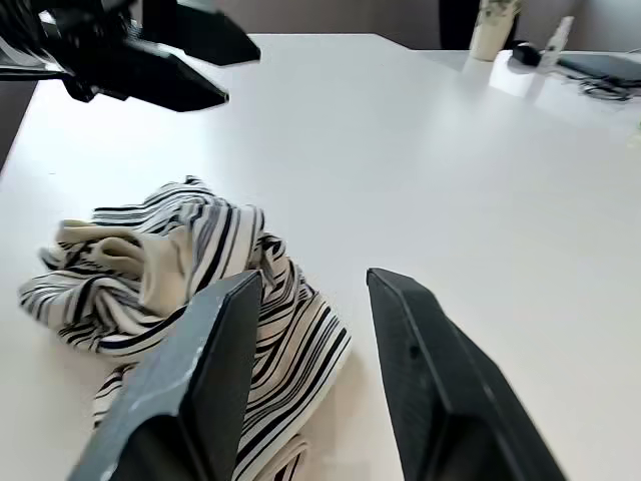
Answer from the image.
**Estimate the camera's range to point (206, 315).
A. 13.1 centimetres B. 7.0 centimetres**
B. 7.0 centimetres

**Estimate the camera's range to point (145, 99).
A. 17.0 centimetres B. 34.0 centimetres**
A. 17.0 centimetres

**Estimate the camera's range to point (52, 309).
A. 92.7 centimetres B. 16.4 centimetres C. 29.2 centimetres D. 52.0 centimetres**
B. 16.4 centimetres

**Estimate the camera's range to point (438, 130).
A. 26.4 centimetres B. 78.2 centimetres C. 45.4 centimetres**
C. 45.4 centimetres

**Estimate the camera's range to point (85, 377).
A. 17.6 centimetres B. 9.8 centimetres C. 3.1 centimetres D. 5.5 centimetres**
A. 17.6 centimetres

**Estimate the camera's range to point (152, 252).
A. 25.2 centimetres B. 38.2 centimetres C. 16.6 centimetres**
C. 16.6 centimetres

